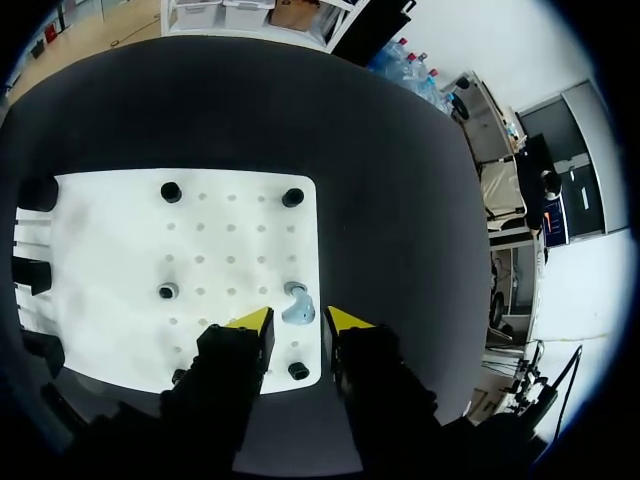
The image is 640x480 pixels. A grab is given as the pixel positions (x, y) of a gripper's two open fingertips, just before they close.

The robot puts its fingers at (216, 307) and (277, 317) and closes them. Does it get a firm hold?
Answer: No

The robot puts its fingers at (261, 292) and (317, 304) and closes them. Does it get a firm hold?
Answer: Yes

